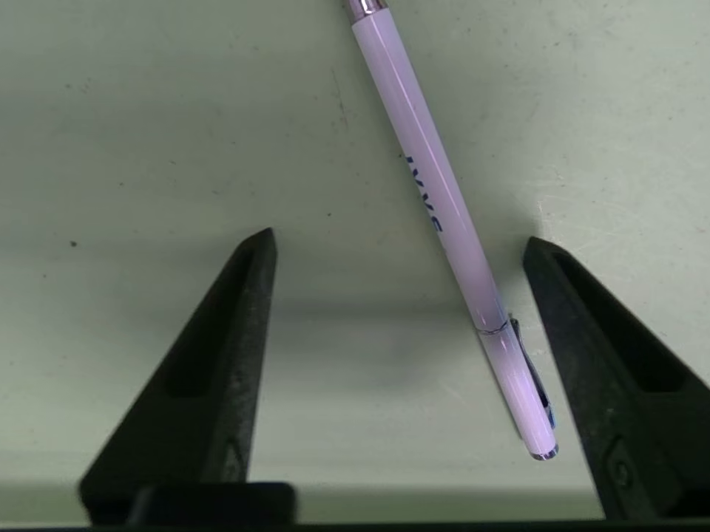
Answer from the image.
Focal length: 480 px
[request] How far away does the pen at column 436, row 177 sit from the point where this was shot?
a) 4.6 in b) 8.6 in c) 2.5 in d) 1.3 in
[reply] a) 4.6 in
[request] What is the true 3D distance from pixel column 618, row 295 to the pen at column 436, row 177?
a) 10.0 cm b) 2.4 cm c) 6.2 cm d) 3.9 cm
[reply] c) 6.2 cm
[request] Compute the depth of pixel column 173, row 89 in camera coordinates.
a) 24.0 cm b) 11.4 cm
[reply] b) 11.4 cm
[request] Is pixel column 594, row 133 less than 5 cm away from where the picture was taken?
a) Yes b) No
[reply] b) No
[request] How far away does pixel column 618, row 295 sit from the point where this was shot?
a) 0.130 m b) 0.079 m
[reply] a) 0.130 m
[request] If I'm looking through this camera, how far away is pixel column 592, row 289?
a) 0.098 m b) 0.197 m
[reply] a) 0.098 m
